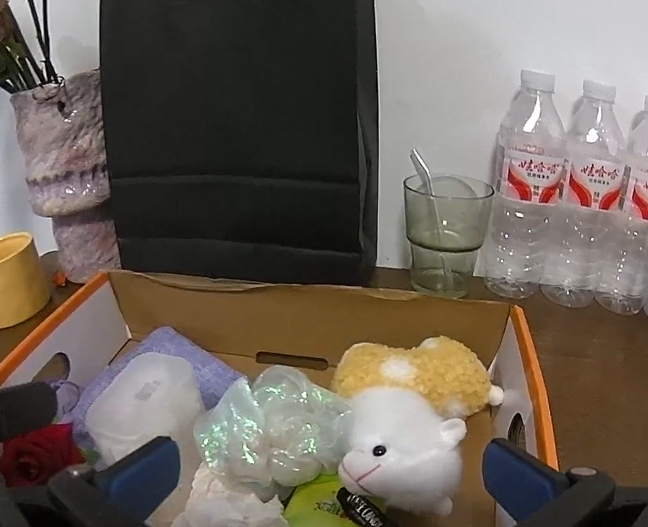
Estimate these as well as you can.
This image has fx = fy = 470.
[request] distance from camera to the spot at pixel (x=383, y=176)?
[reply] Approx. 49.0 centimetres.
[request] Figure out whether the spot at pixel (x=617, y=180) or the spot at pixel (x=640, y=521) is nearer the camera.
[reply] The spot at pixel (x=640, y=521).
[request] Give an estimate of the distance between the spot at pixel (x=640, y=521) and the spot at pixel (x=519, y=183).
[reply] Approx. 38.4 centimetres.
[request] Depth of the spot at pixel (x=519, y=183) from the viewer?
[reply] Approx. 39.9 centimetres.
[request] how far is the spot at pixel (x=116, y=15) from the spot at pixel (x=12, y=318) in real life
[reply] Approx. 33.5 centimetres.
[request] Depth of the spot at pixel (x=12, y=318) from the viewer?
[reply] Approx. 43.3 centimetres.
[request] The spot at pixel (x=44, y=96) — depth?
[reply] Approx. 39.7 centimetres.
